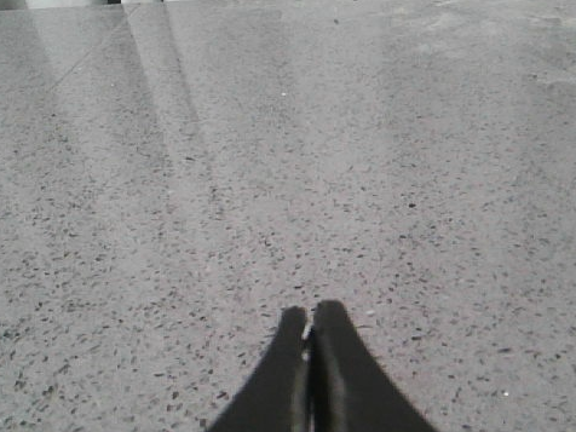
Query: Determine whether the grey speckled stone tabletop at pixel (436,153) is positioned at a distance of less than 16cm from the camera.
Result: No.
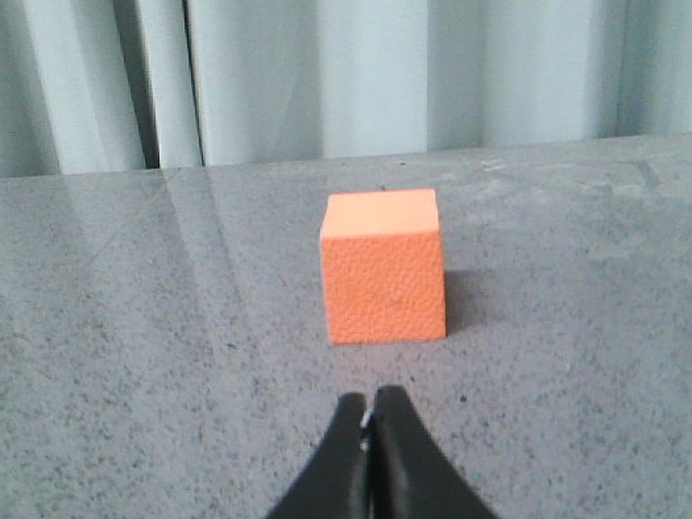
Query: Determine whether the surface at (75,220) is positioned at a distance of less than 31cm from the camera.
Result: No.
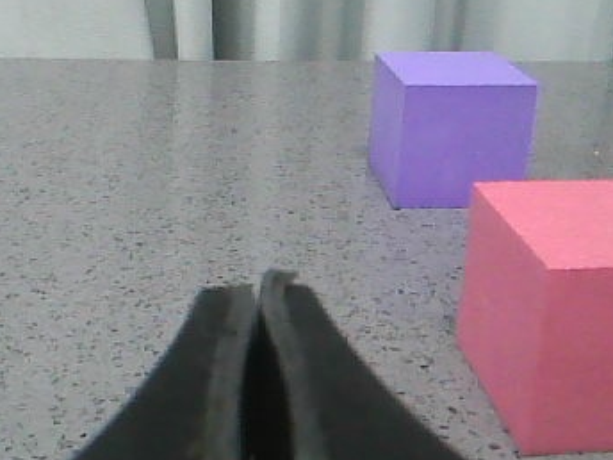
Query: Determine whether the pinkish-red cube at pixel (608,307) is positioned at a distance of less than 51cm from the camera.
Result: Yes.
